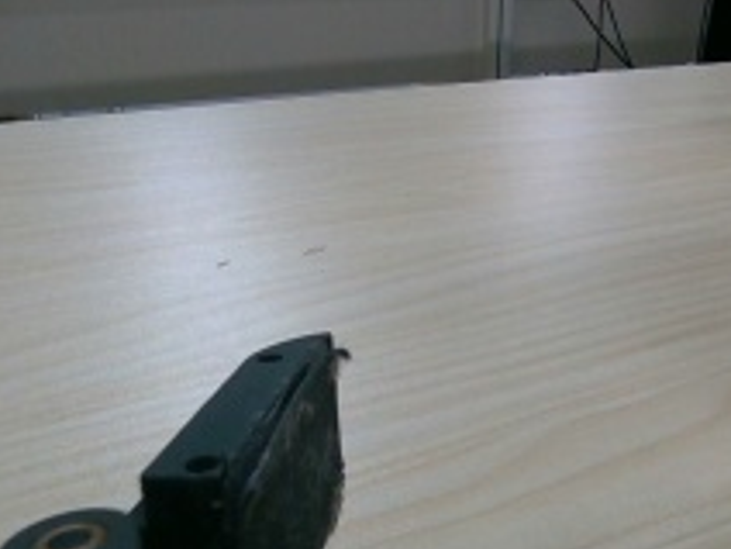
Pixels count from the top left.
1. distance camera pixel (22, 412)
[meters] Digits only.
0.213
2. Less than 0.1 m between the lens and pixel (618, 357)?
No.
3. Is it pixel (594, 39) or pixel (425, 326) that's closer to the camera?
pixel (425, 326)
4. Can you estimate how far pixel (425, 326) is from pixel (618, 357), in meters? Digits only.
0.062
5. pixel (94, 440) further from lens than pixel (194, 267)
No.
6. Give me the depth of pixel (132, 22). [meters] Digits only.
1.477
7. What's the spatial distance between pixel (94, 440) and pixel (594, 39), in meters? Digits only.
1.750
